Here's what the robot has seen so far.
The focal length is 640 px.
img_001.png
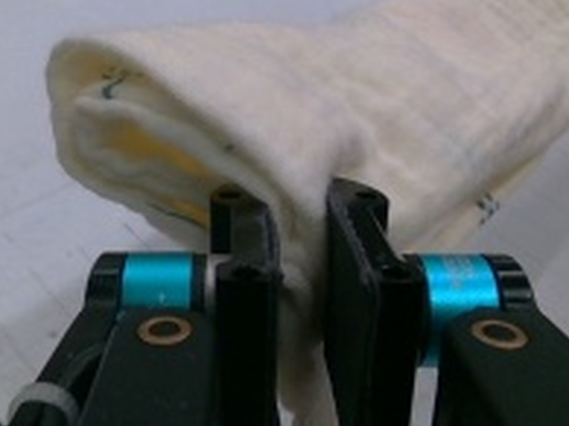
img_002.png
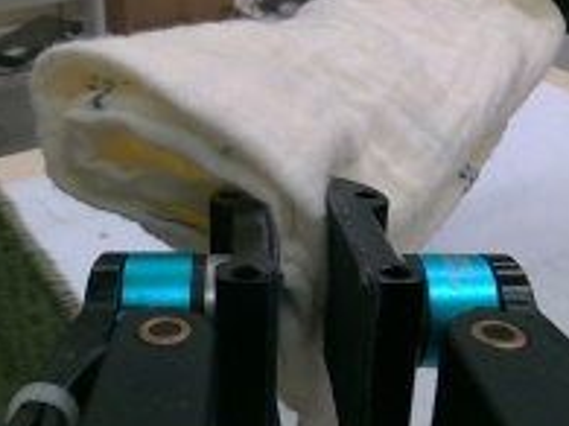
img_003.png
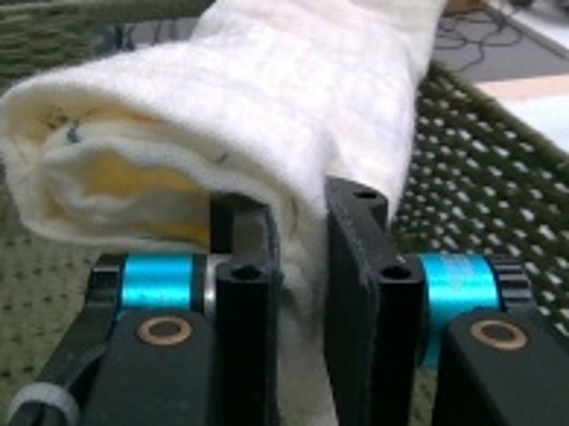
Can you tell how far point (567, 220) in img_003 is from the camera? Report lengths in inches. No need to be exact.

About 10 inches.

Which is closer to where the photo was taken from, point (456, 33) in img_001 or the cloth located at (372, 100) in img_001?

The cloth located at (372, 100) in img_001.

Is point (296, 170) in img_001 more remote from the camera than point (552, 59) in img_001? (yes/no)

No.

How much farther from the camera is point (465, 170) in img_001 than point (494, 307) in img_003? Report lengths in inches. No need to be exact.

3 inches.

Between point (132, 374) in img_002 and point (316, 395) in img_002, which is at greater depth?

Point (316, 395) in img_002.

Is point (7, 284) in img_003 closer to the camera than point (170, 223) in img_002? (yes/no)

No.

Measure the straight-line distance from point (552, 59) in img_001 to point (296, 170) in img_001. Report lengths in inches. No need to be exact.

About 6 inches.

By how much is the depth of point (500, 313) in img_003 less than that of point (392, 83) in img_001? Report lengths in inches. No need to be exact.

4 inches.

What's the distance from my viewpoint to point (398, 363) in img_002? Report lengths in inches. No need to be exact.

About 3 inches.

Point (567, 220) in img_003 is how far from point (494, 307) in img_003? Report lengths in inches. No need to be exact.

About 8 inches.

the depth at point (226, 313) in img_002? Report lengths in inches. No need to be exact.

About 3 inches.

